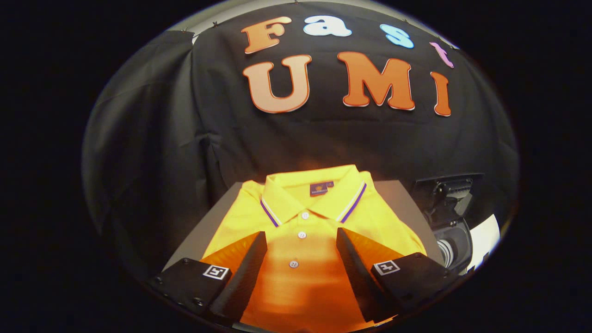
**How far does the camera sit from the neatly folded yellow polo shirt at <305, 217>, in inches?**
8.2 inches

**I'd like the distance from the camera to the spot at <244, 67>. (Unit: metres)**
0.509 metres

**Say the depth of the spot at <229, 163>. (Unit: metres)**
0.722 metres

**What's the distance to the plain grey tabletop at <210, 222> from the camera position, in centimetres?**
23.2 centimetres

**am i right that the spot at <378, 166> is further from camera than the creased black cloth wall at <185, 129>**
yes

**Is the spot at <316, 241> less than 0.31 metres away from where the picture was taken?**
yes

